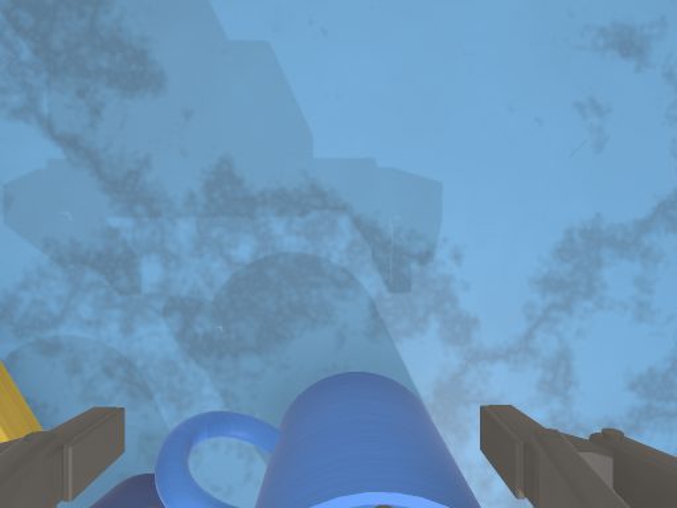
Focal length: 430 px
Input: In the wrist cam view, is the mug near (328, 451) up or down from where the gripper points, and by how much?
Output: Down: 0.6 centimeters.
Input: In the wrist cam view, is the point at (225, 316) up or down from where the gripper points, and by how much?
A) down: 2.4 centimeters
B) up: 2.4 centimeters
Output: B
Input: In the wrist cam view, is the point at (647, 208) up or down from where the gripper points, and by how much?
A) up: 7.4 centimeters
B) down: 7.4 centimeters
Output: A
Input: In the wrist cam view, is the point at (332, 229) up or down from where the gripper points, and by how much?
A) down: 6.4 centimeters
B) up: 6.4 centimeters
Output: B
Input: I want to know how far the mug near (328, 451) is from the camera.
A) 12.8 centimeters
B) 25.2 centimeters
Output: A
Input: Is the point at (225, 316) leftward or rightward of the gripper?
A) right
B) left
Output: B
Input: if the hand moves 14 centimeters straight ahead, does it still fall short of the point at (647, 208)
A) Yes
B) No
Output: B
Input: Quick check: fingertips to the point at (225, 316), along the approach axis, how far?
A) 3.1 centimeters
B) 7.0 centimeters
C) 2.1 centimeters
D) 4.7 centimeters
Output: B
